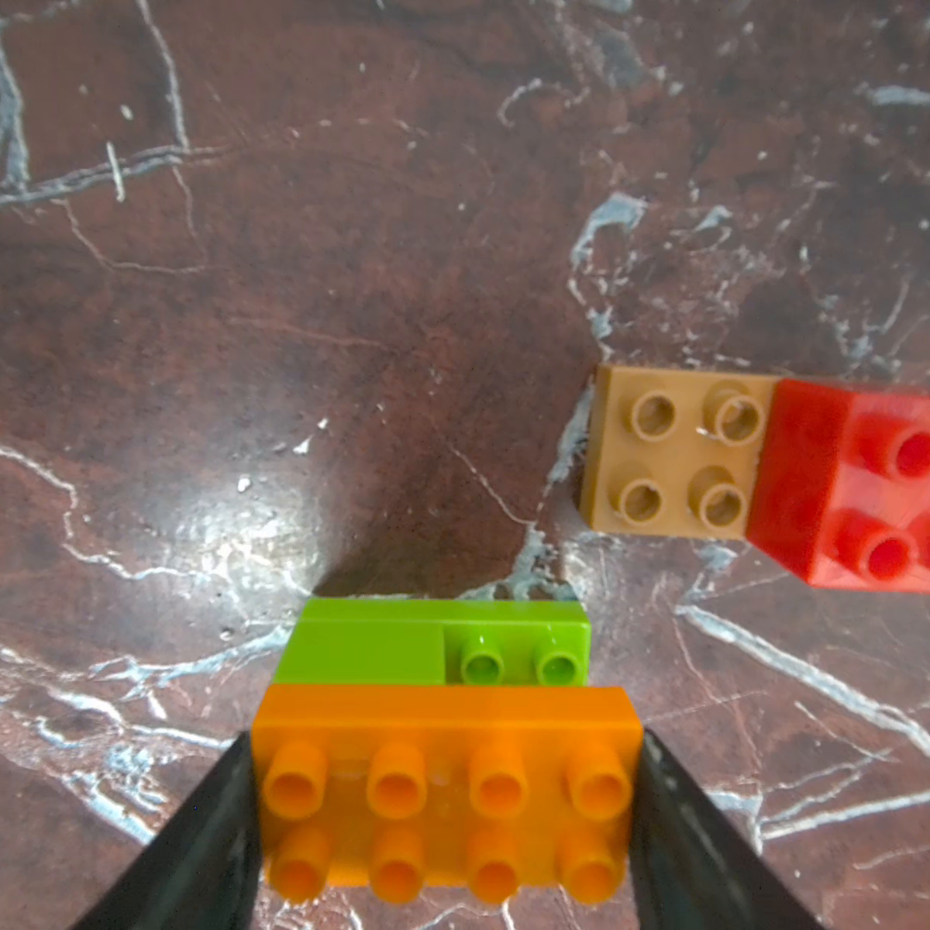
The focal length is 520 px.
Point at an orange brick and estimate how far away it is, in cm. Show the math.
Pixel: (442, 793)
Endpoints: (259, 792), (631, 795)
Apparent size = sqrt((631 - 259)^2 + (795 - 792)^2) = 372 px
True size ≈ 5.8 cm
Distance from the camera = focal length * true size / apparent size = 520 * 5.8 / 372 = 8.1 cm
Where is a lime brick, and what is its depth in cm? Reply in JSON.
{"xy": [363, 656], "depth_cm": 9.8}
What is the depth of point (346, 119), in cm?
9.8
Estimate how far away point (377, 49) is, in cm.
9.5
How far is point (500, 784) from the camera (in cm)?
8.3
